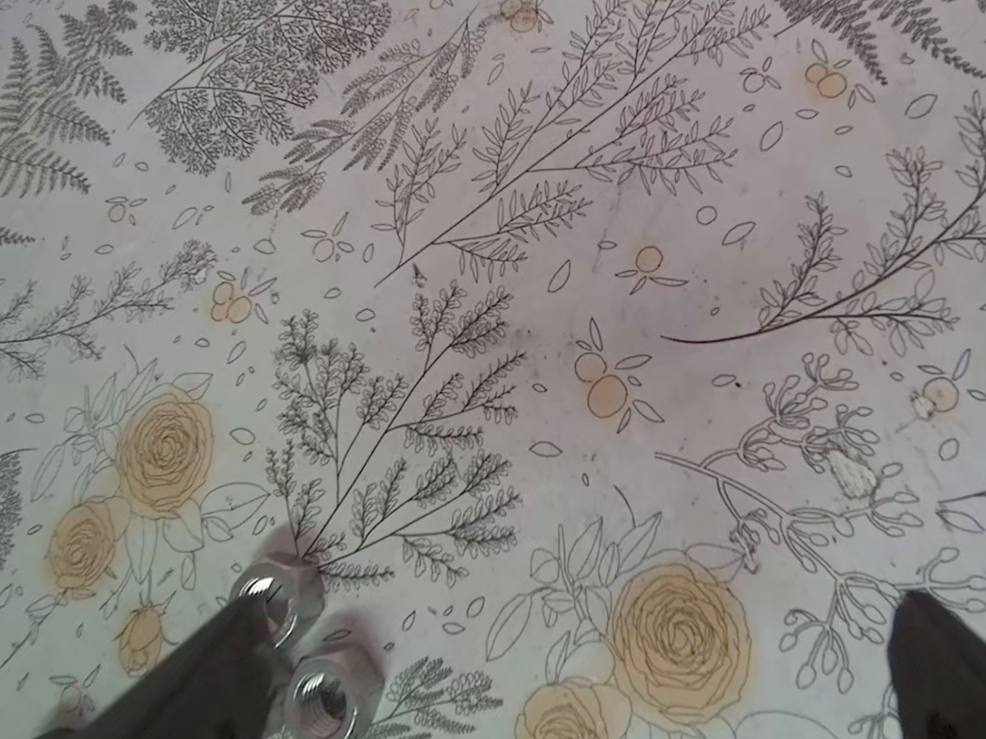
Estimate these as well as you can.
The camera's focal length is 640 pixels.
Which way must you shift to be aligned with the silver nut at [337, 685]: left or right?
a: right b: left
=> b
I need the approach-axis distance from the fingertips to the silver nut at [337, 685].
a: 17.8 cm b: 3.2 cm c: 10.1 cm d: 5.7 cm
=> d
